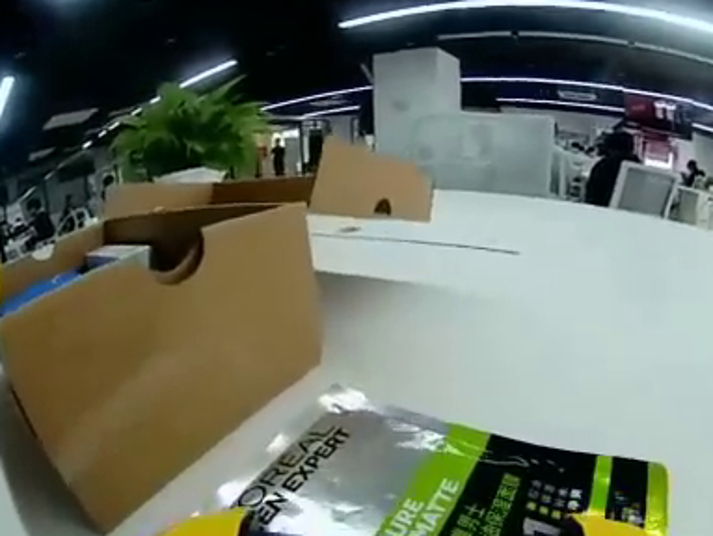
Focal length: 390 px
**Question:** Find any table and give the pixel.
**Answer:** (665, 337)

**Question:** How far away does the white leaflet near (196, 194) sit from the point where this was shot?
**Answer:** I don't see the white leaflet anywhere in the frame.

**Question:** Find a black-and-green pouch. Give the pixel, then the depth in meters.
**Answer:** (464, 533), 0.103 m

